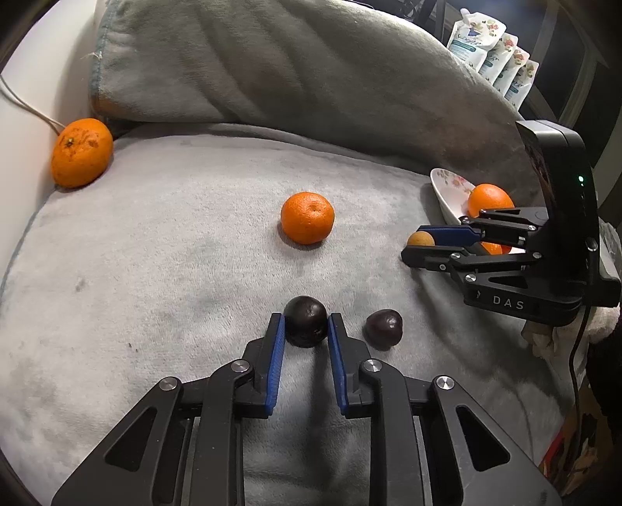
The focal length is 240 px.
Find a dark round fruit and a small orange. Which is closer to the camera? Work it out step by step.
Dark round fruit: pixel (305, 315), depth ~ 11.7 cm
Small orange: pixel (307, 216), depth ~ 15.2 cm
Comparison: 11.7 < 15.2
Answer: dark round fruit
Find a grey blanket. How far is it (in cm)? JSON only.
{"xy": [150, 273], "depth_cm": 12.2}
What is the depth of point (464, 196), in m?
0.285
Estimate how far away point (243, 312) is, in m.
0.127
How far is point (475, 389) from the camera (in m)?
0.122
